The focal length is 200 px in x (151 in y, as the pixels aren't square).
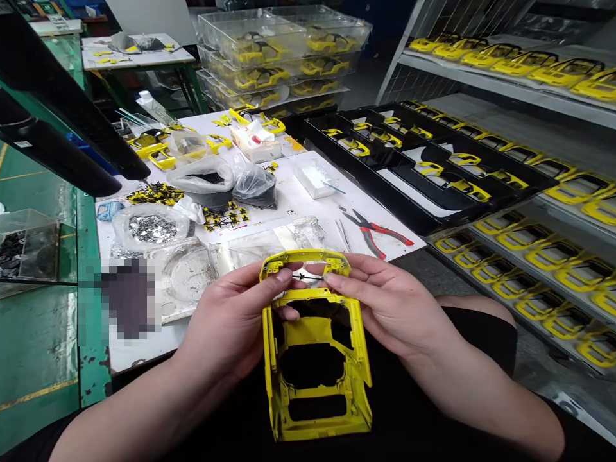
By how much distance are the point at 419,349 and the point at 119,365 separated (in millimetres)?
405

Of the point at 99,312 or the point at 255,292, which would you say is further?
the point at 99,312

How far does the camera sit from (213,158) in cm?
41.4

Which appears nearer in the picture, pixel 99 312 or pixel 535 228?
pixel 99 312

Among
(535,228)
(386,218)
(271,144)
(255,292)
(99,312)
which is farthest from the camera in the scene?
(535,228)

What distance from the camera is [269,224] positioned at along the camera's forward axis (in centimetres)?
43.0

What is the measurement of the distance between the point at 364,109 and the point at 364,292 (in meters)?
0.88

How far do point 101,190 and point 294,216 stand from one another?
497 mm

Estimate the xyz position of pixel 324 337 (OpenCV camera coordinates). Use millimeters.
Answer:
(18, 168, 243)

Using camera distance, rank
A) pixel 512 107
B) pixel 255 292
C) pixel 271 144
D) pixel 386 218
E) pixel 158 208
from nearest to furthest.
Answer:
pixel 255 292 → pixel 158 208 → pixel 386 218 → pixel 271 144 → pixel 512 107

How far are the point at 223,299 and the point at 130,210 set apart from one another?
0.40 metres

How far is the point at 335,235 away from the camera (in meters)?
0.44

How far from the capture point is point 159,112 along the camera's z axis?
582 mm

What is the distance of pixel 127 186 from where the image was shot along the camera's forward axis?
483 millimetres

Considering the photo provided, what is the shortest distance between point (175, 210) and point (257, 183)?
7.20 inches

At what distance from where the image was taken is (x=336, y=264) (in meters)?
0.22

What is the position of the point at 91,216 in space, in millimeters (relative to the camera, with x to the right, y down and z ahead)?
(-511, -47, 420)

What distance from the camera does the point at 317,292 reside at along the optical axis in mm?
221

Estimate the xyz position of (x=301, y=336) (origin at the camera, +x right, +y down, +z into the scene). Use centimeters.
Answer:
(-0.8, 16.8, 24.0)

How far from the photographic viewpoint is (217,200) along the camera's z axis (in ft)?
1.38

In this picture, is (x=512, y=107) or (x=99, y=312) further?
(x=512, y=107)

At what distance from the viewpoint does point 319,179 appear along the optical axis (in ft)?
1.68

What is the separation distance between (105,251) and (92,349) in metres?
0.23
